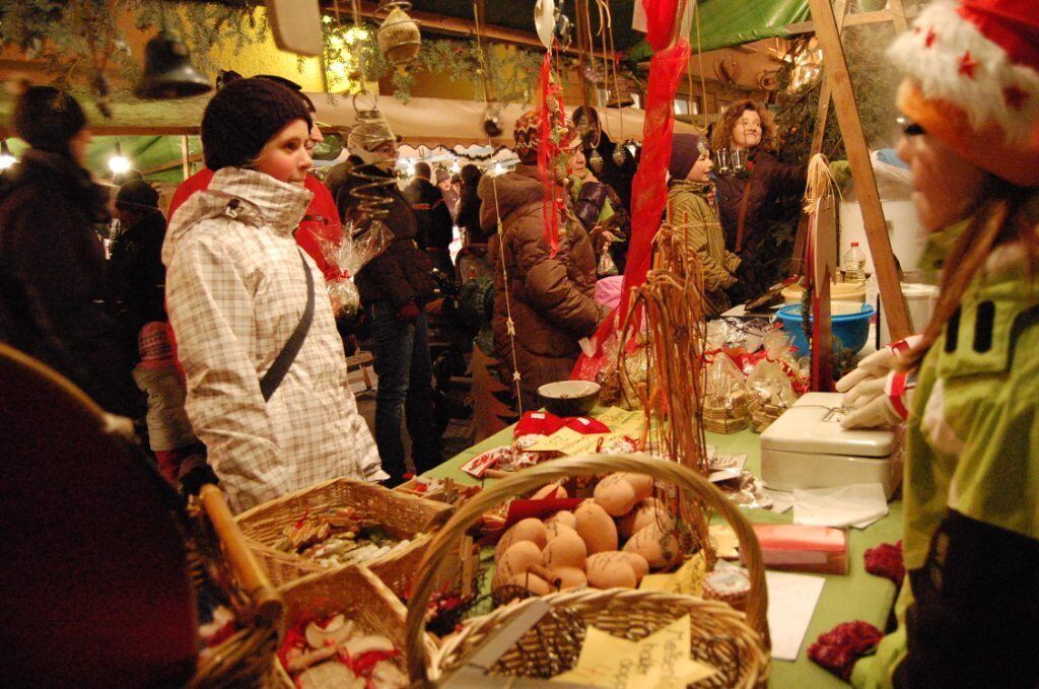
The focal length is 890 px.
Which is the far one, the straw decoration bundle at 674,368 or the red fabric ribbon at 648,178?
As for the straw decoration bundle at 674,368 and the red fabric ribbon at 648,178, the farther away is the red fabric ribbon.
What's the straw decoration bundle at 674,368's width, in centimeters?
The width across the straw decoration bundle at 674,368 works out to 12.9 cm.
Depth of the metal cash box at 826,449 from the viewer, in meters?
The depth of the metal cash box at 826,449 is 1.485 m.
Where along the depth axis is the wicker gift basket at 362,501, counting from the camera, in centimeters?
From the lens, the wicker gift basket at 362,501 is about 150.3 cm away.
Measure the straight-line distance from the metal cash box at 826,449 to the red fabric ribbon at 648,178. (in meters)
A string stretched from the metal cash box at 826,449 to the red fabric ribbon at 648,178 would measure 0.718 m.
